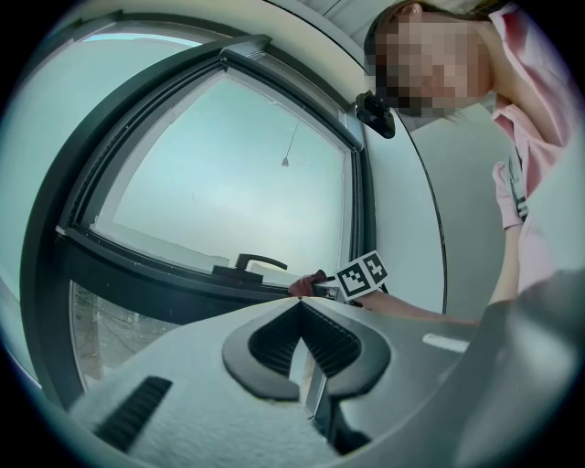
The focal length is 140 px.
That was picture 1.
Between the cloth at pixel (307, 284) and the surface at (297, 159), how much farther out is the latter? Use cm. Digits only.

18.0

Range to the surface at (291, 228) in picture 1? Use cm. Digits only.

43.9

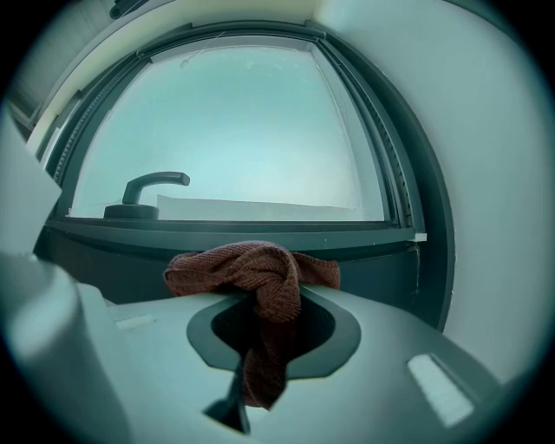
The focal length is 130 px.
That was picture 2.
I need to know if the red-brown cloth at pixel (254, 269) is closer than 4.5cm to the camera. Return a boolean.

false

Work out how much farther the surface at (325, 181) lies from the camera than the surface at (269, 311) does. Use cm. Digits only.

13.6

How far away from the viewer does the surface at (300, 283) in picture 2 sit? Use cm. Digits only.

9.3

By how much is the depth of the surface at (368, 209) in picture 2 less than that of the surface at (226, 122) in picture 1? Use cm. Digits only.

16.0

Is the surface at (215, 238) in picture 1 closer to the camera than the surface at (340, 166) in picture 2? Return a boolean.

false

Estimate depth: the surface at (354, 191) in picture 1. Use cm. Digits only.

60.4

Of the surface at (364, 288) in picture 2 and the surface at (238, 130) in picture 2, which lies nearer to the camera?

surface at (364, 288) in picture 2

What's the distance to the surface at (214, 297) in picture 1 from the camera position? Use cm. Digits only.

22.8

